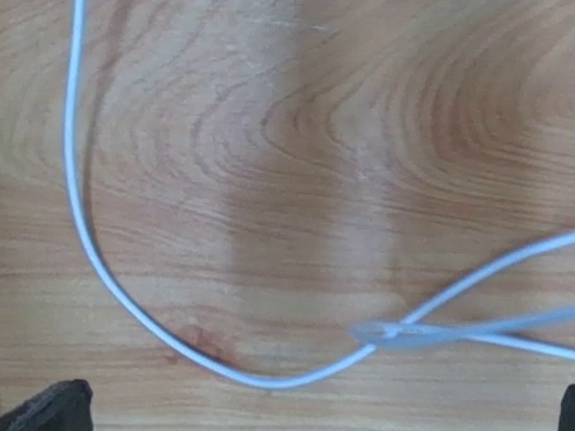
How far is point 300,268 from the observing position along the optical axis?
0.205m

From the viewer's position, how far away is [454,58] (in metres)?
0.185

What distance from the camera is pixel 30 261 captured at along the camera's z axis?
8.59 inches

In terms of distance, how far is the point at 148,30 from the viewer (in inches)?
7.74

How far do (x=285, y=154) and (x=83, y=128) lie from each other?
0.149 feet

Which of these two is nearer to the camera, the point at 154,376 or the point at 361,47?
the point at 361,47

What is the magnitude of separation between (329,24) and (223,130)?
0.032 metres

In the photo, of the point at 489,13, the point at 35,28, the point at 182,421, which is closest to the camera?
the point at 489,13

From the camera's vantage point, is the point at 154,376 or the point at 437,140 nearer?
the point at 437,140

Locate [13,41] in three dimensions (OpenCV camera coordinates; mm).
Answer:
(-59, -37, 204)

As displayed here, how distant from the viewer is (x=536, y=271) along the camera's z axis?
0.193 meters

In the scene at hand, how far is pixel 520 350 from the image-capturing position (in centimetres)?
19.9

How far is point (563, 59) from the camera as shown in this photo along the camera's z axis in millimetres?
180

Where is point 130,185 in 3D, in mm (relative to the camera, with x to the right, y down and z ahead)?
(-35, -6, 207)

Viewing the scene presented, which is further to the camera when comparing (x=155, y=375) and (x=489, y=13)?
(x=155, y=375)

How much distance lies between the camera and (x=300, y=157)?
0.197 m

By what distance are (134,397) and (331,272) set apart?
0.199 feet

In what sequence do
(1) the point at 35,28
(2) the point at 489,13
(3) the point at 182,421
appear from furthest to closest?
(3) the point at 182,421
(1) the point at 35,28
(2) the point at 489,13

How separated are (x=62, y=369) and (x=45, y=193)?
0.146 feet

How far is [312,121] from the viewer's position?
0.638 ft

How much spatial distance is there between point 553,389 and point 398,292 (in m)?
0.041

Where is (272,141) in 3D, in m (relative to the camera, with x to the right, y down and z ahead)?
(-0.003, -0.015, 0.198)

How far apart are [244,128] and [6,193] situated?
2.34 inches
